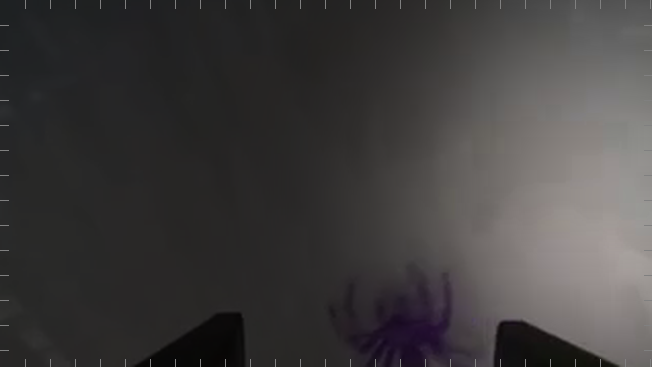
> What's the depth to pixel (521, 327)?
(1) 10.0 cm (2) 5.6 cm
(1) 10.0 cm
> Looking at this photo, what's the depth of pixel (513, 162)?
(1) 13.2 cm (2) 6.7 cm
(1) 13.2 cm
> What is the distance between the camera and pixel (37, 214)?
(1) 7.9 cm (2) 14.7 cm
(2) 14.7 cm
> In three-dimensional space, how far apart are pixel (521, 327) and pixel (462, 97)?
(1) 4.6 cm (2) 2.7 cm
(1) 4.6 cm
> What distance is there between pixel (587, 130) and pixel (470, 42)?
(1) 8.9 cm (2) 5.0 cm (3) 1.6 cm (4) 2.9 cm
(4) 2.9 cm
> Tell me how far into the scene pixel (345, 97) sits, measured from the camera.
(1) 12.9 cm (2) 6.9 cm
(1) 12.9 cm
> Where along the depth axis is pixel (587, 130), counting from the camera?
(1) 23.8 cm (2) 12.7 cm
(2) 12.7 cm
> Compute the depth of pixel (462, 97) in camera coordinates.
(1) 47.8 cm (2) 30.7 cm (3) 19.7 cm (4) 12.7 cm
(4) 12.7 cm
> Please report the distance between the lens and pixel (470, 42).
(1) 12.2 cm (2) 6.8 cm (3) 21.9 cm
(1) 12.2 cm
